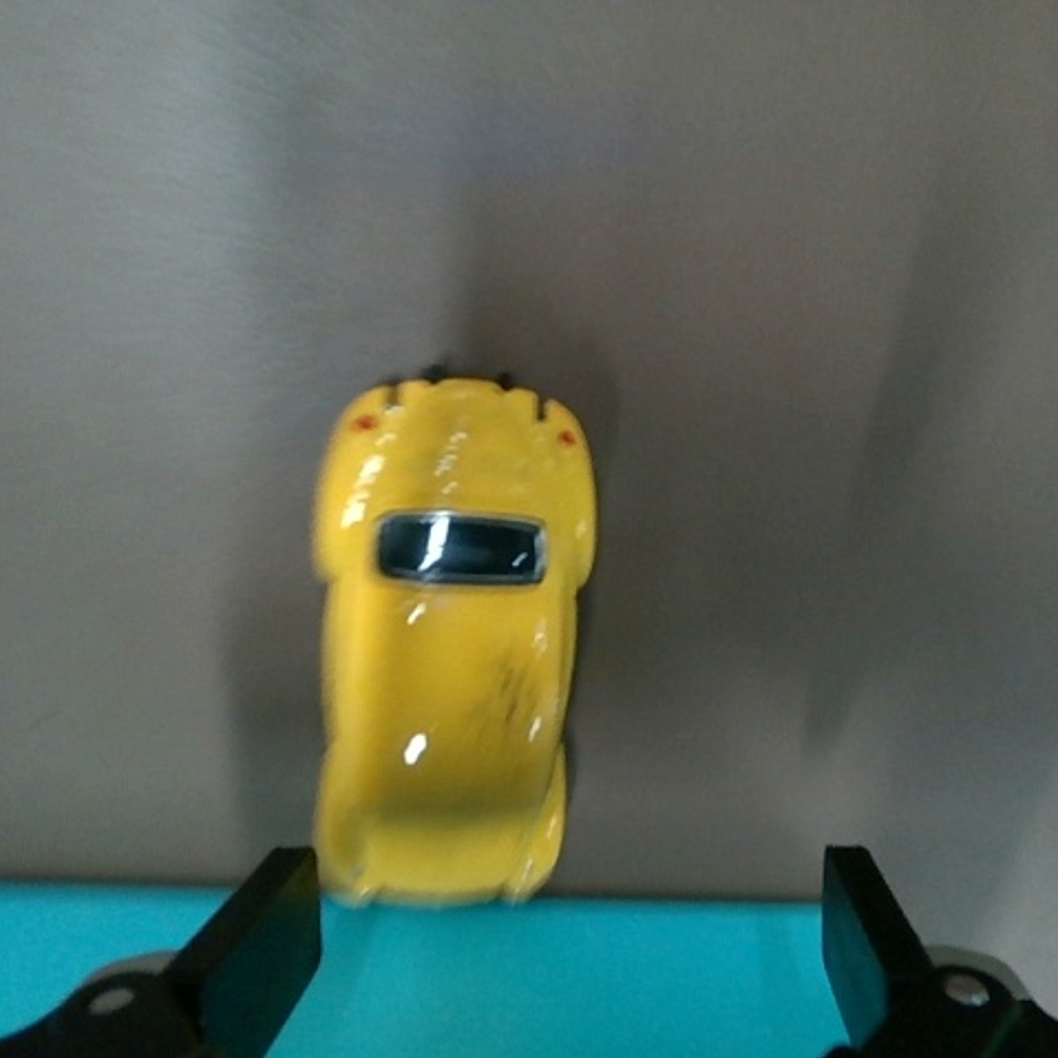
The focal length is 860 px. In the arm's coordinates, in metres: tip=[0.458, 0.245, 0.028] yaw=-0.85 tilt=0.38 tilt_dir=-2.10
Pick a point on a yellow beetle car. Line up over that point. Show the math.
Yellow beetle car: pixel (456, 495)
Spot straight below the gripper: (564, 771)
Offset right in the picture ≈ -0.015 m
Offset up in the picture ≈ 0.074 m
Picture right, in the arm's axes = (cos(yaw), sin(yaw)) = (cos(-0.85), sin(-0.85)) = (0.660, -0.751)
Picture up, in the arm's axes = (-sin(yaw), cos(yaw)) = (0.751, 0.660)
Move = offset right * picture right + offset up * picture up = -0.015 * (0.660, -0.751) + 0.074 * (0.751, 0.660) = (0.046, 0.060) m
Target = tip + move = (0.458, 0.245) + (0.046, 0.060) = (0.504, 0.305) m
Distance to move = sqrt(0.046^2 + 0.060^2) = 0.076 m
Lined up already (within 0.02 m)? 0.076 >= 0.02, so no
